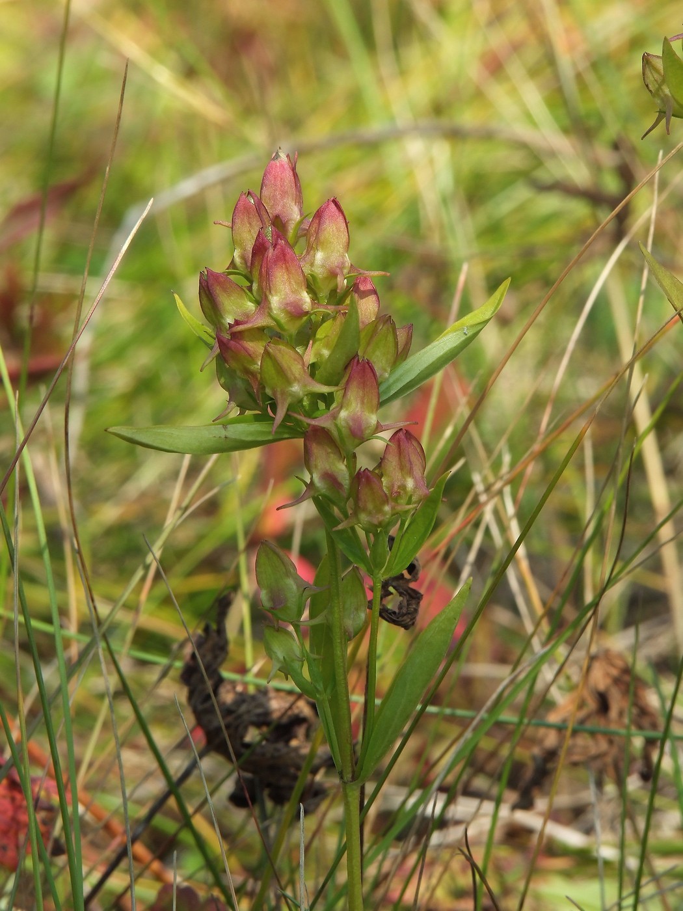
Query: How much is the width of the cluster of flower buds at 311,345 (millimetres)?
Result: About 30 mm.
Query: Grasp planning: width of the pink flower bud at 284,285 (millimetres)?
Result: About 7 mm.
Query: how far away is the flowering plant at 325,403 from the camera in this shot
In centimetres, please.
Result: About 21.1 cm.
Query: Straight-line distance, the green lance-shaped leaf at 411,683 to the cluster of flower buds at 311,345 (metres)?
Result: About 0.055 m.
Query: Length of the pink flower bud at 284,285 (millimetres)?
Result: About 16 mm.
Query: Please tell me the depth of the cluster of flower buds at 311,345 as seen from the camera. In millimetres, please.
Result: About 208 mm.
